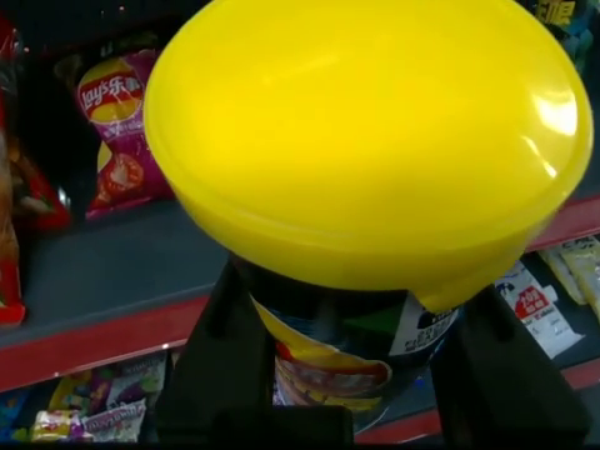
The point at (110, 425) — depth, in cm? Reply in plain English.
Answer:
The camera is separated from the point at (110, 425) by 68.5 centimetres.
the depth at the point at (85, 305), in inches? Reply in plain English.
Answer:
The camera sees the point at (85, 305) at a depth of 14.9 inches.
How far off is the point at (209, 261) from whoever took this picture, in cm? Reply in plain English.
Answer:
The point at (209, 261) has a depth from the camera of 39.3 centimetres.
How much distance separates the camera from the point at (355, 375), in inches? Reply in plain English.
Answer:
The range from the camera to the point at (355, 375) is 3.0 inches.
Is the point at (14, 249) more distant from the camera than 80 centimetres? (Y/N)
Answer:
N
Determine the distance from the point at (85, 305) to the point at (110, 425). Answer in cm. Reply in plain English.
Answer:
The Euclidean distance from the point at (85, 305) to the point at (110, 425) measures 42.3 centimetres.
